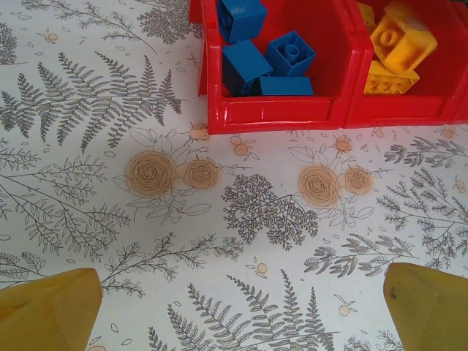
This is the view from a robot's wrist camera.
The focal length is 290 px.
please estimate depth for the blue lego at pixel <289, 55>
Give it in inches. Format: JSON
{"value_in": 9.8}

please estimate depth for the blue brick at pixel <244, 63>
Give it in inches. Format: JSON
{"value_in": 9.8}

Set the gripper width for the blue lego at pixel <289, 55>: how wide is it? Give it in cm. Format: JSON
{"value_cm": 3.8}

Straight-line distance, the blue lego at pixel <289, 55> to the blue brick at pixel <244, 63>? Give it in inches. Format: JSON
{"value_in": 1.6}

